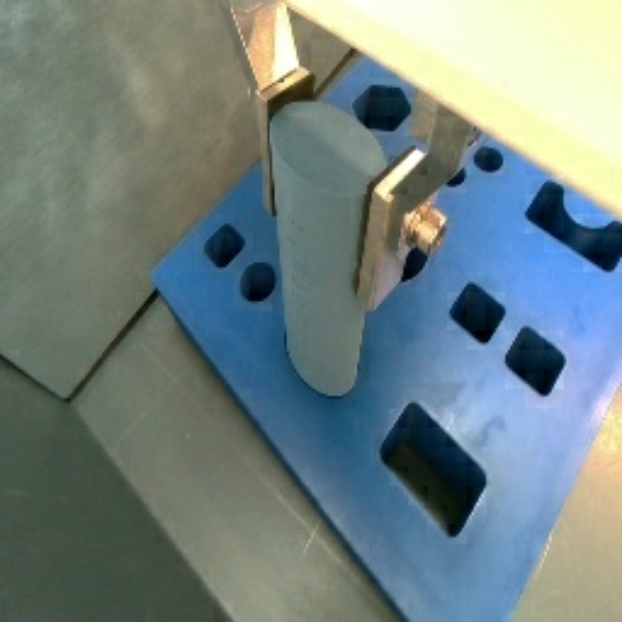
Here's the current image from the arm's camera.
which farther the spot at column 304, row 545 vs the spot at column 285, row 86 = the spot at column 304, row 545
the spot at column 297, row 326 depth estimate = 171 millimeters
the spot at column 589, row 436 depth estimate = 173 millimeters
more remote of the spot at column 382, row 581 and the spot at column 380, row 115 = the spot at column 380, row 115
the spot at column 304, row 545 to the spot at column 297, row 326 straight line = 103 millimeters
the spot at column 477, row 35 observed depth = 69 millimeters
